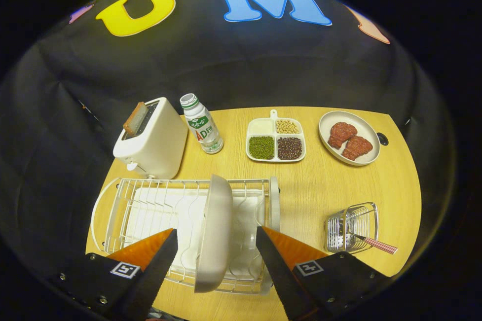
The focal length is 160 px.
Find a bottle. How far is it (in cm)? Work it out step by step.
Position in the image: (201, 123)
Edge pixels: (189, 129), (212, 117)
Apparent span = sqrt((212 - 189)^2 + (129 - 117)^2) = 26 px
Physical span: about 5.9 cm
Distance = focal length * physical span / apparent span = 160 * 5.9 / 26 = 36.3 cm
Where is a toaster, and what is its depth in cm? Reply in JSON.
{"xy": [152, 138], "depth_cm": 32.8}
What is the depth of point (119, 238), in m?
0.363
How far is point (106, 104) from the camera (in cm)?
57.2
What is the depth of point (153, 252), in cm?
9.5
